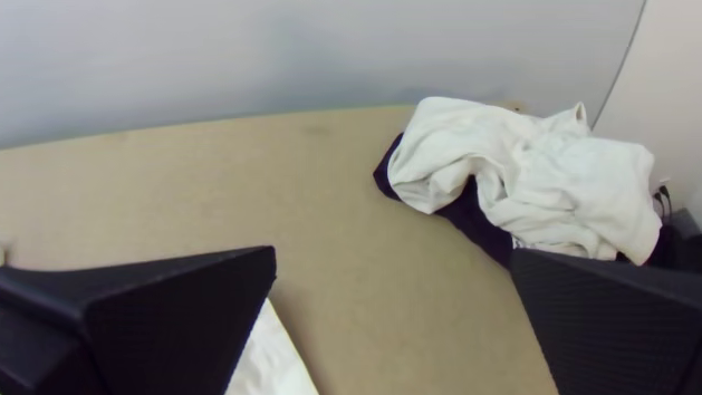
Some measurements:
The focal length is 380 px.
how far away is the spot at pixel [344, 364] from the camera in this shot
about 307 millimeters
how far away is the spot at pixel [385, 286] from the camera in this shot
about 353 millimeters
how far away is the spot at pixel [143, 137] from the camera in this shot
about 487 millimeters
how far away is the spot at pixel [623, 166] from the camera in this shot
about 290 millimeters
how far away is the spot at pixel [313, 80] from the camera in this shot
about 540 millimeters
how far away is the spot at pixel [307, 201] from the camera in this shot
about 417 millimeters
